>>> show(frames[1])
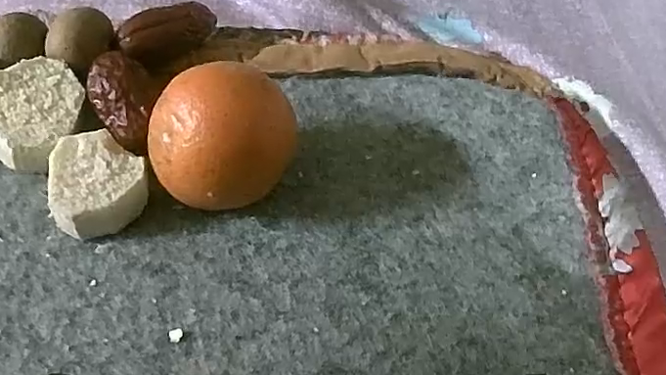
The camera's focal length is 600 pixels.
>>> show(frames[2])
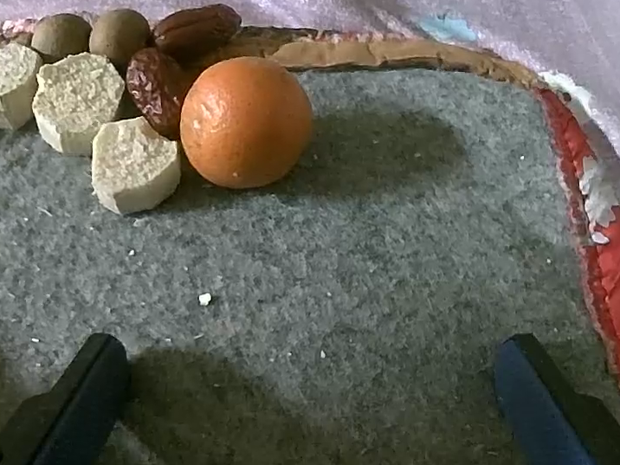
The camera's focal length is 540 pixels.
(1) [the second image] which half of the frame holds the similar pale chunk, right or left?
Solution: left
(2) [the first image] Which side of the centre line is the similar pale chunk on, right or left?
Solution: left
